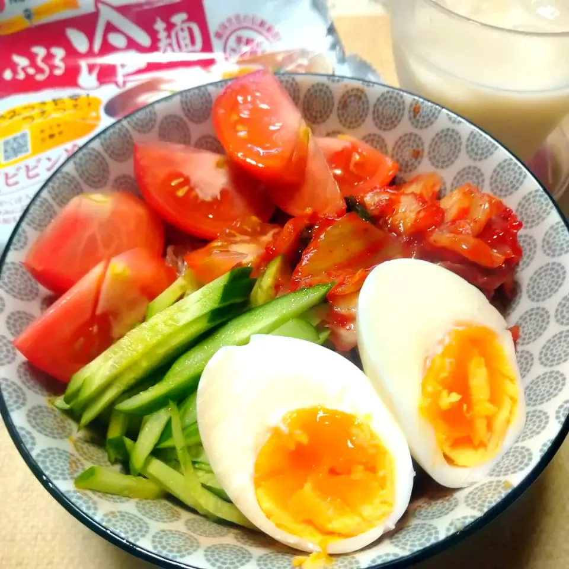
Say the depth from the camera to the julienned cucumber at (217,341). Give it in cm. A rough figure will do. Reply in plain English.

The julienned cucumber at (217,341) is at a depth of 20 centimeters.

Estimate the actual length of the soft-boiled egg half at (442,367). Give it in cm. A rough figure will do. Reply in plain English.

The longest visible dimension of the soft-boiled egg half at (442,367) is 5 centimeters.

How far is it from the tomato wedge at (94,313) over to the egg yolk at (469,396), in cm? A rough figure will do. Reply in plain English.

The egg yolk at (469,396) lies at a distance from the tomato wedge at (94,313) of about 9 centimeters.

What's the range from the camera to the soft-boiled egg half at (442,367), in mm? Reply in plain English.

In this image, the depth of the soft-boiled egg half at (442,367) is roughly 194 millimeters.

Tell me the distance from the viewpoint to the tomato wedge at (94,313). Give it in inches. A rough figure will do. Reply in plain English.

The tomato wedge at (94,313) lies at roughly 8 inches from the camera.

